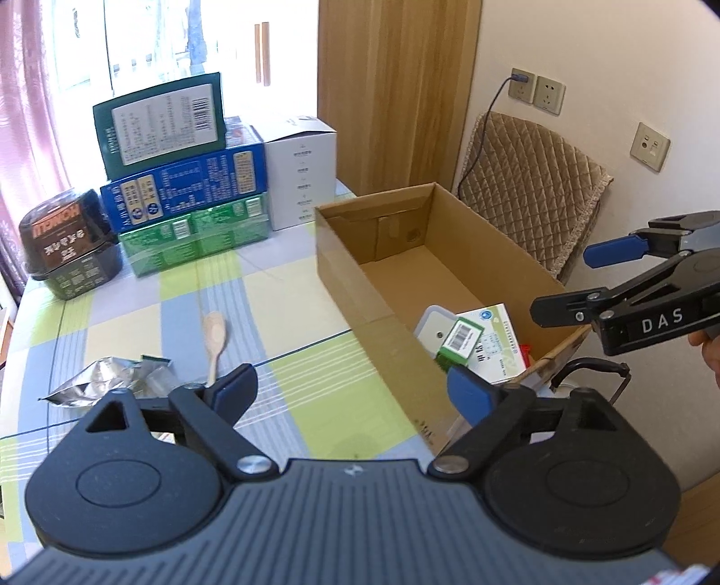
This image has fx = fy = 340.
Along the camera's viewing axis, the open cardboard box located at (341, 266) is 17 inches out.
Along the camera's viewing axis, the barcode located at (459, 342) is 12 inches out.
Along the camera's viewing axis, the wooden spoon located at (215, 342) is 17 inches out.
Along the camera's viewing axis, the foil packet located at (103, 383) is 13 inches out.
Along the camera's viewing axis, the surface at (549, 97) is 25 inches out.
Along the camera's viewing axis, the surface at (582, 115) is 23 inches out.
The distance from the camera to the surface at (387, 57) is 26 inches.
